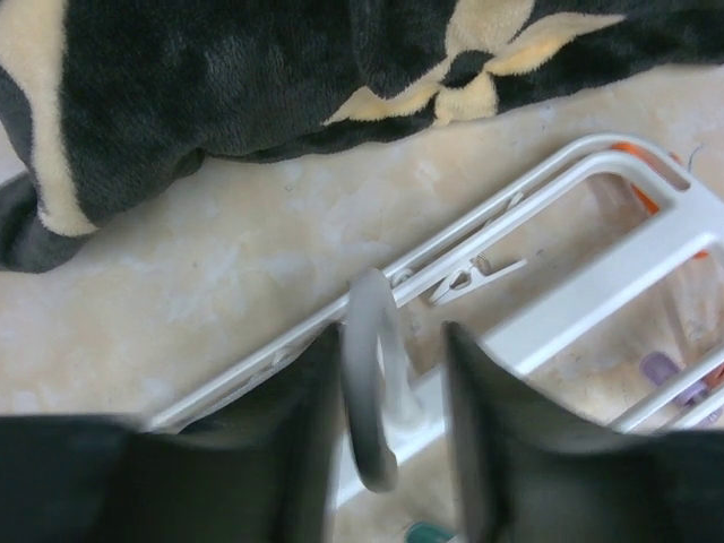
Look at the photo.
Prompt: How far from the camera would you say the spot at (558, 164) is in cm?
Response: Looks like 26.4 cm.

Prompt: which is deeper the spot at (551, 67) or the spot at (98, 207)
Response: Farther: the spot at (551, 67)

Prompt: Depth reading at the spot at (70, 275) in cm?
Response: Somewhere near 26.2 cm.

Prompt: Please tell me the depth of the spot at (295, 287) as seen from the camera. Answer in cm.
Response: Roughly 25.9 cm from the viewpoint.

